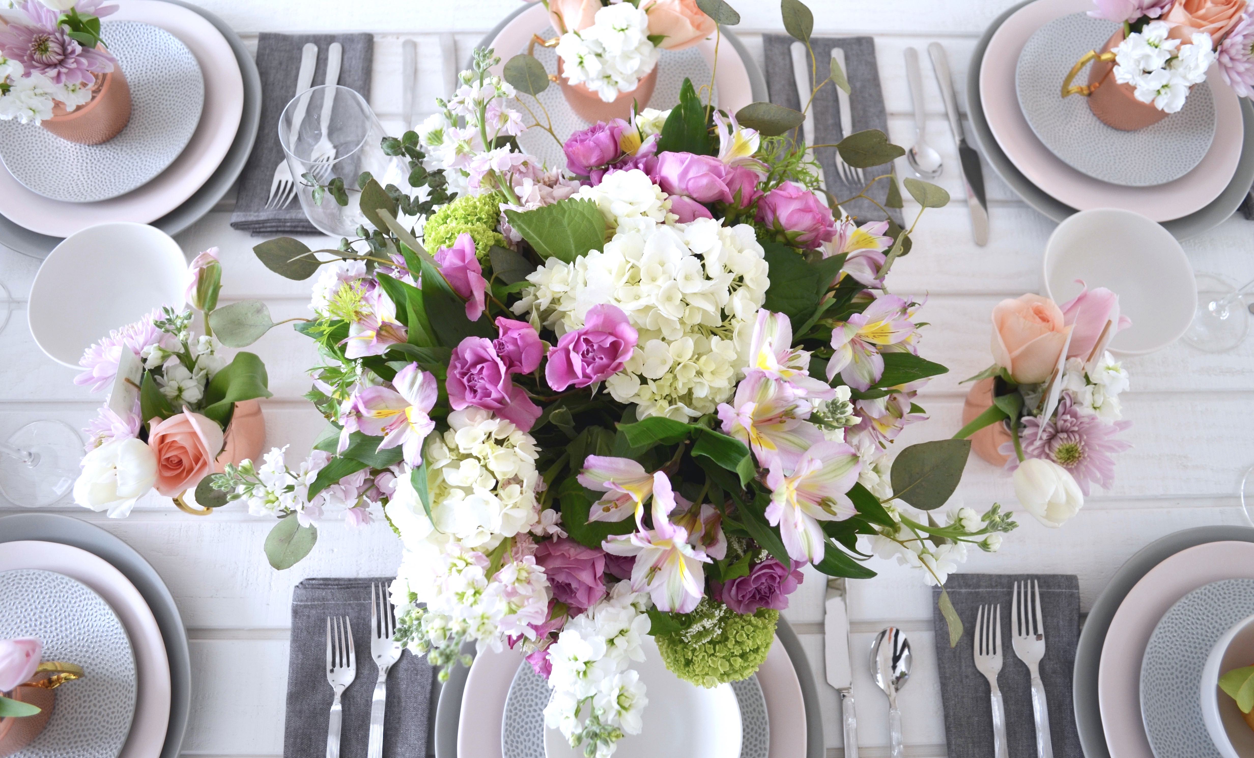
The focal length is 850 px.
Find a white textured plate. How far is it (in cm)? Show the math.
Pixel: (1095, 135)
Edge pixels: (1020, 55), (1190, 171)
Size in the image = √((1190 − 1020)² + (171 − 55)²) = 206 px
Actual size ≈ 21.3 cm
Depth = focal length × actual size / size in the image = 850 × 21.3 / 206 = 87.9 cm
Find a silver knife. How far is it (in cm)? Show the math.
Pixel: (963, 148)
Edge pixels: (936, 43), (986, 243)
Size in the image = √((986 − 936)² + (243 − 43)²) = 206 px
Actual size ≈ 21.9 cm
Depth = focal length × actual size / size in the image = 850 × 21.9 / 206 = 90.4 cm
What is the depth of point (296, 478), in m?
0.532
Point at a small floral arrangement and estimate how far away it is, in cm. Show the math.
Pixel: (162, 401)
Edge pixels: (109, 516), (215, 248)
Size in the image = √((215 − 109)² + (516 − 248)²) = 288 px
Actual size ≈ 21.9 cm
Depth = focal length × actual size / size in the image = 850 × 21.9 / 288 = 64.6 cm
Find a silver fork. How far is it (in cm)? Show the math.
Pixel: (282, 169)
Edge pixels: (276, 208), (312, 43)
Size in the image = √((312 − 276)² + (208 − 43)²) = 169 px
Actual size ≈ 17.1 cm
Depth = focal length × actual size / size in the image = 850 × 17.1 / 169 = 86.0 cm
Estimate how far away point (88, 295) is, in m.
0.803
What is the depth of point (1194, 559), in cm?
76.0
